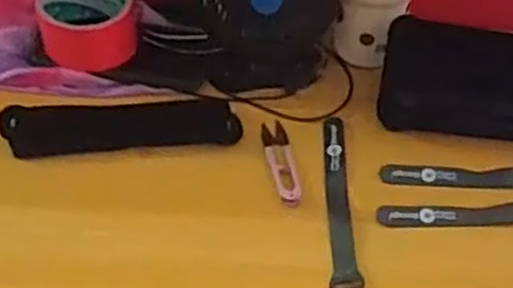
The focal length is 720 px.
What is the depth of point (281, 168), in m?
0.635
